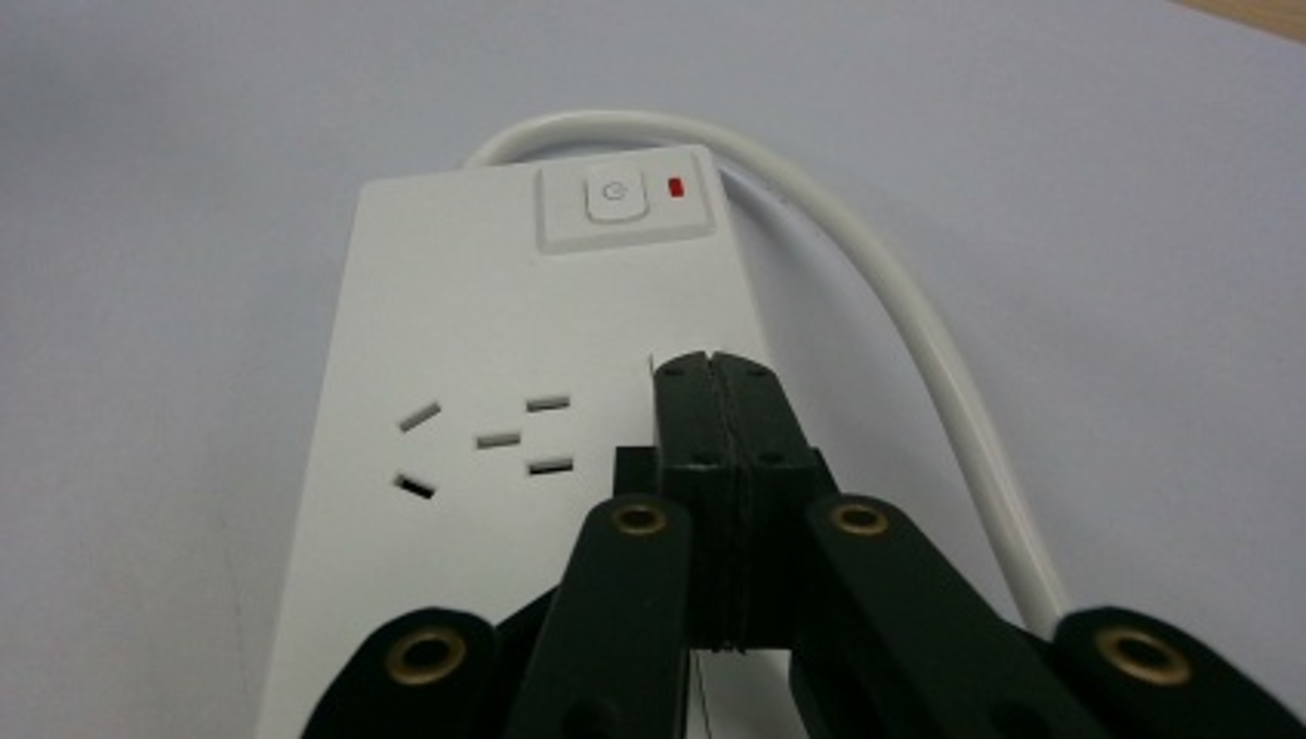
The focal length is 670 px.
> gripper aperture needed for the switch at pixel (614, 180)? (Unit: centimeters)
1.3cm
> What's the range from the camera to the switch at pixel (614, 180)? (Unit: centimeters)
15.0cm
